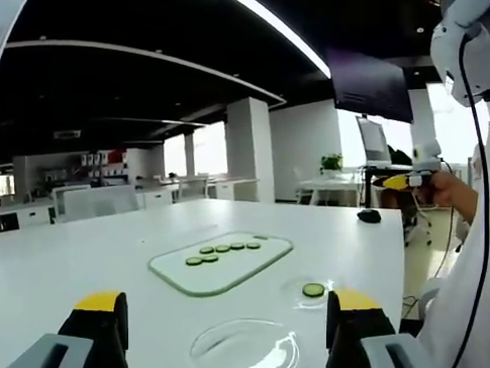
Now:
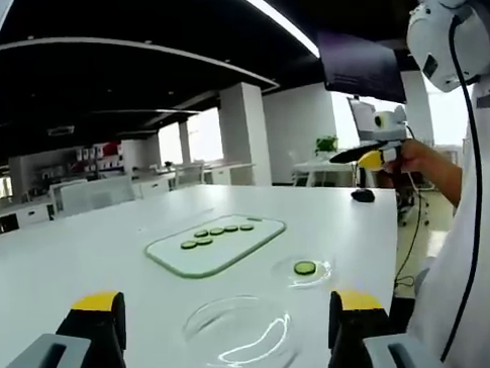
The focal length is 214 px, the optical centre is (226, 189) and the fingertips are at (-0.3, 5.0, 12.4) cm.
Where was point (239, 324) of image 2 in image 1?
[246, 346]
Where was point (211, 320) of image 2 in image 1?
[218, 343]
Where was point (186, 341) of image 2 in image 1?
[192, 362]
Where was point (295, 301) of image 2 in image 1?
[302, 324]
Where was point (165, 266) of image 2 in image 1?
[169, 282]
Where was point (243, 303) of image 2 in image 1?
[251, 326]
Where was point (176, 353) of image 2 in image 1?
out of view
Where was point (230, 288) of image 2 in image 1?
[237, 308]
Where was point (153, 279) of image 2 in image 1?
[156, 294]
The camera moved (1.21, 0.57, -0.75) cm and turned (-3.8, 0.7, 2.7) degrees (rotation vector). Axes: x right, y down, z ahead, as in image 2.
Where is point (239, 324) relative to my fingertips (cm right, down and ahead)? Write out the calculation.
Match in image 1: (246, 346)
Lens distortion: too large to triangulate
Estimated depth ≈ 19.7 cm
Right of the camera ≈ 1.4 cm
Down from the camera ≈ 14.4 cm
From the fingertips = (right, down, depth) − fingertips = (1.4, 14.4, 19.7) − (-0.3, 5.0, 12.4) = (1.7, 9.4, 7.3) cm
Is that point where the fingertips would close? no
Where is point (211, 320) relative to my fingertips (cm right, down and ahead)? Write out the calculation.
Match in image 1: (218, 343)
Lens distortion: too large to triangulate
Estimated depth ≈ 20.6 cm
Right of the camera ≈ -1.6 cm
Down from the camera ≈ 14.6 cm
From the fingertips = (right, down, depth) − fingertips = (-1.6, 14.6, 20.6) − (-0.3, 5.0, 12.4) = (-1.3, 9.6, 8.2) cm
Is that point where the fingertips would close? no
